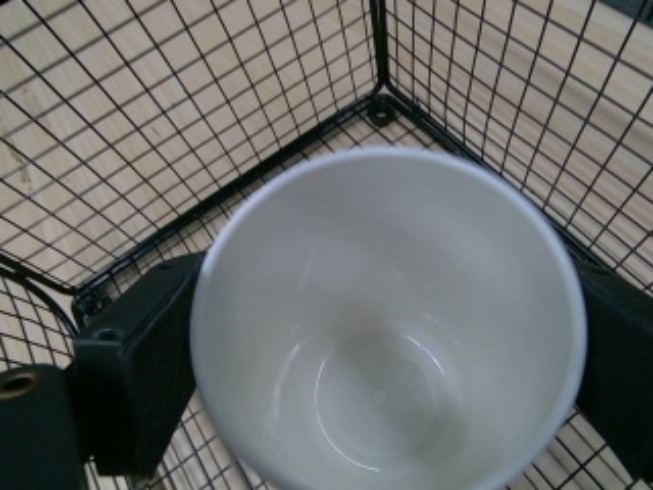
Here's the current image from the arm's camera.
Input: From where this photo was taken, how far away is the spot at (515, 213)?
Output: roughly 9 centimetres
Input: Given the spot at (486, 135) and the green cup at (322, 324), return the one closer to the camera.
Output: not visible
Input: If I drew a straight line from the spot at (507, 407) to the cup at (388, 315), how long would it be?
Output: roughly 4 centimetres
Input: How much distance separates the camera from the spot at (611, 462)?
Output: roughly 16 centimetres
